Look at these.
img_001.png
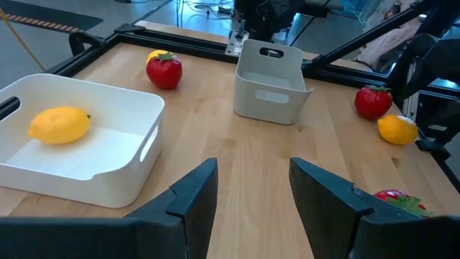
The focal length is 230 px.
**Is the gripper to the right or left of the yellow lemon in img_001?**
Right

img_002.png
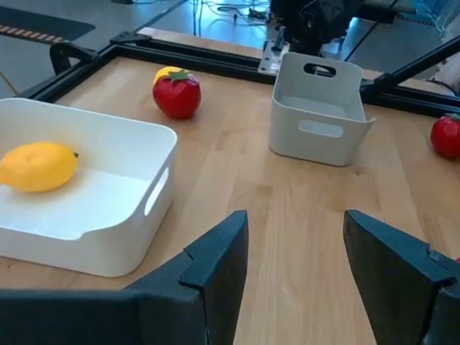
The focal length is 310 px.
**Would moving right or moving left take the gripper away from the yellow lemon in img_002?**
Right

